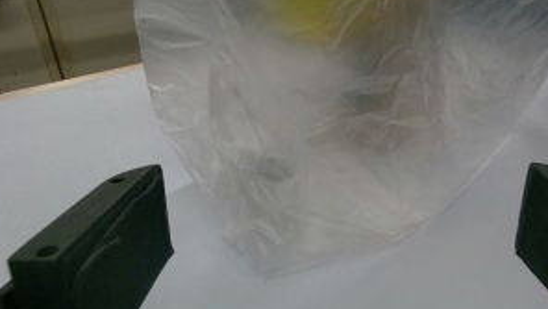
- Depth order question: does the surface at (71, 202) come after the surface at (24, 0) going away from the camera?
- No.
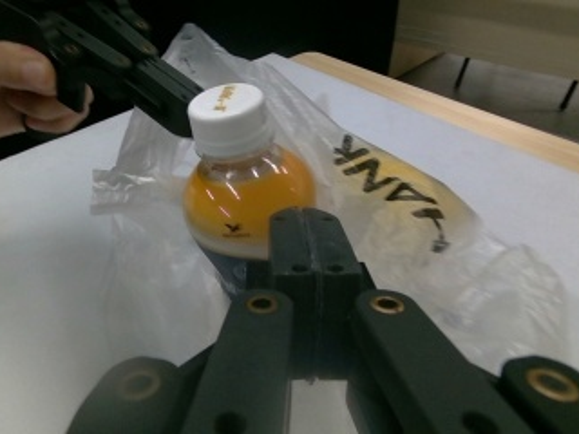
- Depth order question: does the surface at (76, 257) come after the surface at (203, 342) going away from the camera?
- Yes.
